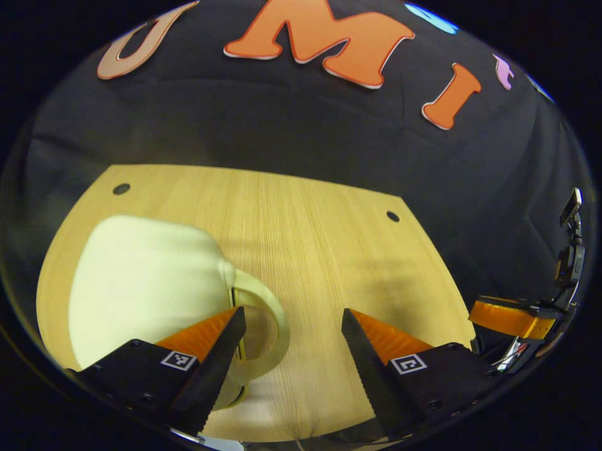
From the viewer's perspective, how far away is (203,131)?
1.424ft

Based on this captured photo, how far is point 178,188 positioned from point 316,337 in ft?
1.783

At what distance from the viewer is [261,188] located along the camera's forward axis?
54.7cm

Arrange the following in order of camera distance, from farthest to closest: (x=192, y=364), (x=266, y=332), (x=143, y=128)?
1. (x=143, y=128)
2. (x=266, y=332)
3. (x=192, y=364)

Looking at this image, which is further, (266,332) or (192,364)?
(266,332)

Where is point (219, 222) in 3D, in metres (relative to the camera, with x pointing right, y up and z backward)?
(-0.181, 0.008, -0.422)

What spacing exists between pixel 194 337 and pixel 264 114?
490 mm

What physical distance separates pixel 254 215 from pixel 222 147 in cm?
24.9

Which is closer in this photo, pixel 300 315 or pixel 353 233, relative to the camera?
pixel 300 315

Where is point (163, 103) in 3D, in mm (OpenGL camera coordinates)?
(-341, 353, -319)

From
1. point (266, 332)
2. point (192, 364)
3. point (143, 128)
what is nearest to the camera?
point (192, 364)

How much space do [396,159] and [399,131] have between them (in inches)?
4.48

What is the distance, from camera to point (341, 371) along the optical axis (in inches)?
8.55

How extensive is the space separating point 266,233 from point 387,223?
322mm

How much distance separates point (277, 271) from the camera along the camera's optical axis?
351 mm

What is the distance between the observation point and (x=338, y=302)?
1.043ft

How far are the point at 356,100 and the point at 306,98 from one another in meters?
0.126

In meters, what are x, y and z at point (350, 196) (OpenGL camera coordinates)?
(0.150, 0.101, -0.592)

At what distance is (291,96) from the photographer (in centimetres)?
37.4

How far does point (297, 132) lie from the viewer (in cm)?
46.2

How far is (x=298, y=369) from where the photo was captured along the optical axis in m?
0.215

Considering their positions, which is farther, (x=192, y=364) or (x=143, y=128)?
(x=143, y=128)

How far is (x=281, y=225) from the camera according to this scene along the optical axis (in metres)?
0.444
